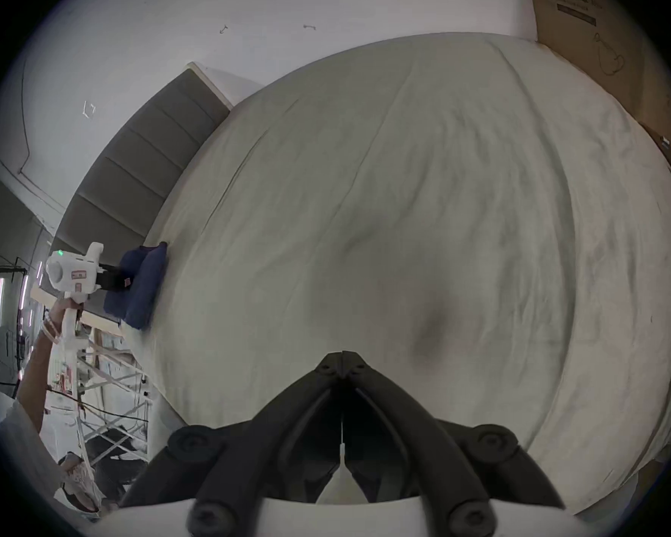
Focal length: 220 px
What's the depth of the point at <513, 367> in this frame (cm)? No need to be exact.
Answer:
about 10 centimeters
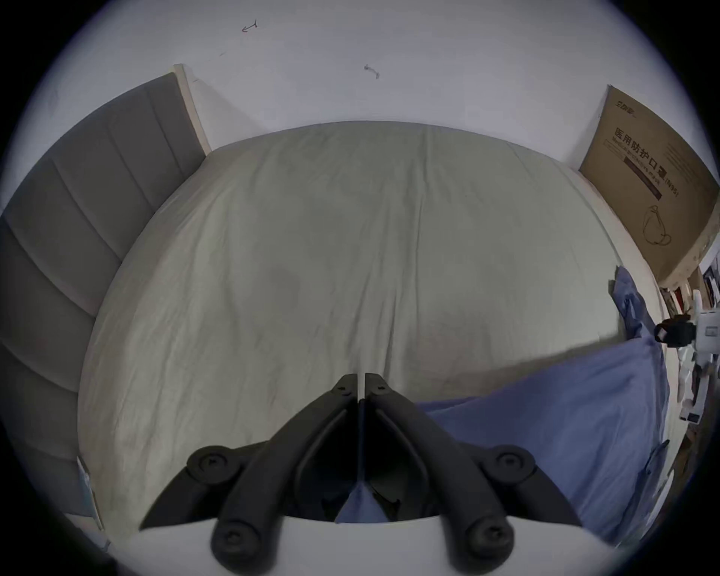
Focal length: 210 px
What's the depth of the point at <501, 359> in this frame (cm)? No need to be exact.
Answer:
about 16 centimeters
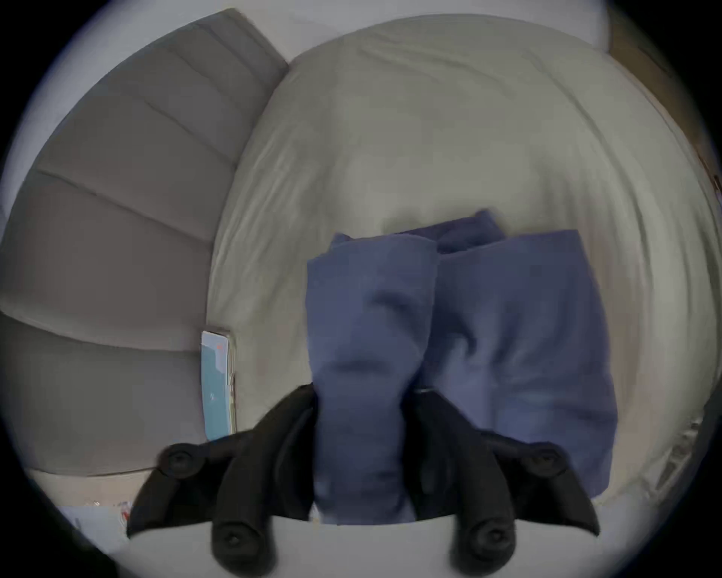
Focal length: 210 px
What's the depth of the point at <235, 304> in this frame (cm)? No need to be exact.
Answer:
about 23 centimeters
